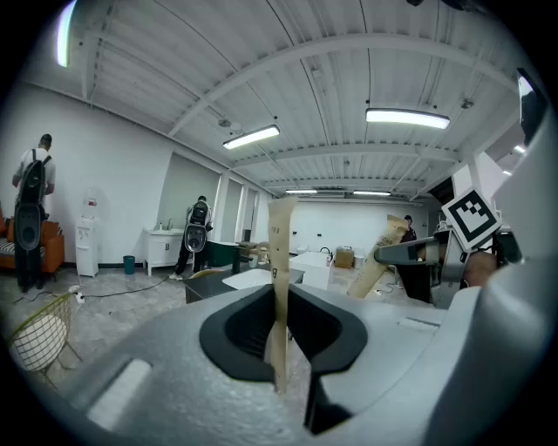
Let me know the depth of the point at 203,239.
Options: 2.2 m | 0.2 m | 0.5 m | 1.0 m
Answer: 2.2 m
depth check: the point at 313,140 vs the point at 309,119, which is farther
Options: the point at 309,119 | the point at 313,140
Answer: the point at 313,140
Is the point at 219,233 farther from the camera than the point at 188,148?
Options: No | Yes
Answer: Yes
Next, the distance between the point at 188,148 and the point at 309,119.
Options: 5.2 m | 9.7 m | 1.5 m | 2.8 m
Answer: 2.8 m
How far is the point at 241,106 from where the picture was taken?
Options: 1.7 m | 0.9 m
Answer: 1.7 m
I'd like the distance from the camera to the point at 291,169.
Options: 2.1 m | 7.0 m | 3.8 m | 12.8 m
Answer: 3.8 m
